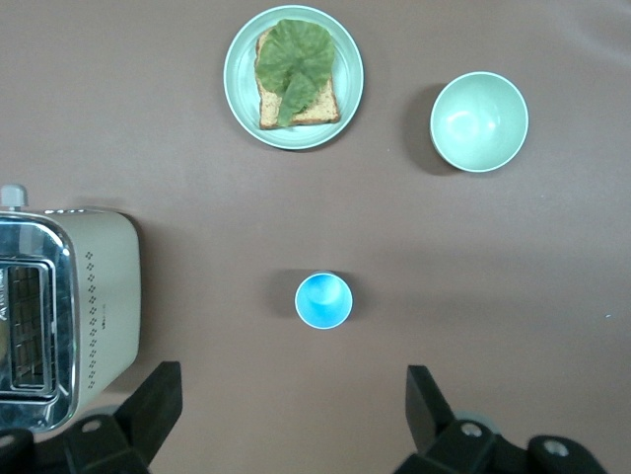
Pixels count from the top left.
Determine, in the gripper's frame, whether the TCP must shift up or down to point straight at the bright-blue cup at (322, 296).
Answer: Down
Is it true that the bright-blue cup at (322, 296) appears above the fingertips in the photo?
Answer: Yes
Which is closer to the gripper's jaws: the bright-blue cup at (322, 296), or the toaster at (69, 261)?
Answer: The toaster
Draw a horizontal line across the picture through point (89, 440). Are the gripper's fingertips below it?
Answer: No
